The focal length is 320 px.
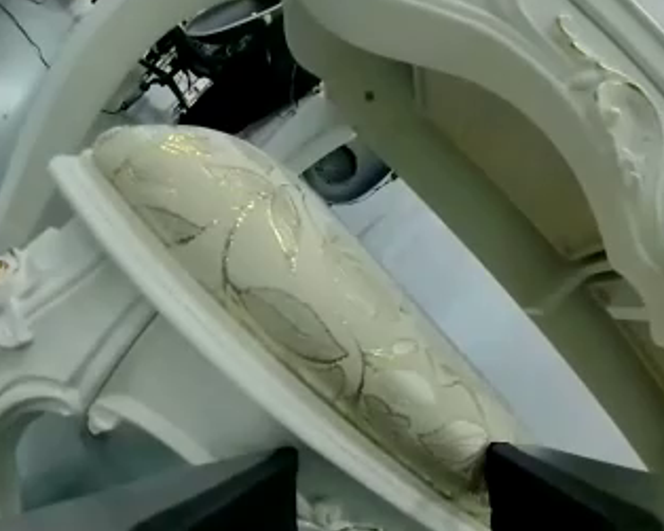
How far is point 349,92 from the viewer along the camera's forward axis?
0.477 metres

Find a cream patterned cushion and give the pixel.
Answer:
(292, 293)

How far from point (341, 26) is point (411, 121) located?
0.312 meters

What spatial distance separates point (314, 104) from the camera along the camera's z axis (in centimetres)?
51.4

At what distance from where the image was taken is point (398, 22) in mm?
153

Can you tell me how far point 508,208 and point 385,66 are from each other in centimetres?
28.0

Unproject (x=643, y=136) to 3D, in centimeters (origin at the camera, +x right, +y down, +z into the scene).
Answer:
(14.4, -6.7, 10.4)

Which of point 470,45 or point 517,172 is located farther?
point 517,172

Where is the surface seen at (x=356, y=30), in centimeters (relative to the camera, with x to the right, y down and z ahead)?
(0.9, -14.3, 17.5)

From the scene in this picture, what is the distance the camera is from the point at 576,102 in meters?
0.119

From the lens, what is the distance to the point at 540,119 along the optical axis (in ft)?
0.467

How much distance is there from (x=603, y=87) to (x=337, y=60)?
38.6cm

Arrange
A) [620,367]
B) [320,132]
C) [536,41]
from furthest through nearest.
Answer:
1. [320,132]
2. [620,367]
3. [536,41]

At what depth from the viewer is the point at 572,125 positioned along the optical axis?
126 mm

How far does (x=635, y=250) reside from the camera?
111 mm

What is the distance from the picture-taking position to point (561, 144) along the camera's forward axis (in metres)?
0.139

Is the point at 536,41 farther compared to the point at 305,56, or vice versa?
the point at 305,56

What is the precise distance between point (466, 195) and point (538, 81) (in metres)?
0.311
